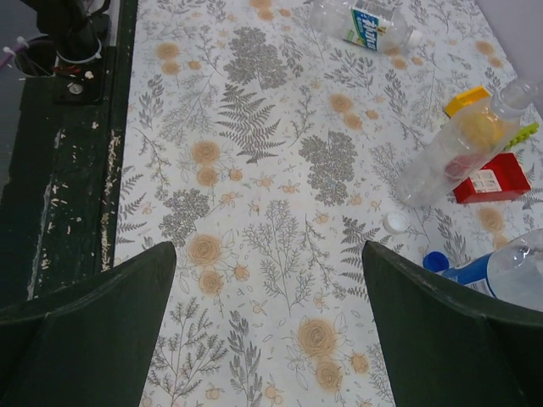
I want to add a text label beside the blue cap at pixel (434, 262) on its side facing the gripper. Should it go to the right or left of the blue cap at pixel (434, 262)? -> left
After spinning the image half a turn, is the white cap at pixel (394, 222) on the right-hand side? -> no
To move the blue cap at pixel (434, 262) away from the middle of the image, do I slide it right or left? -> right
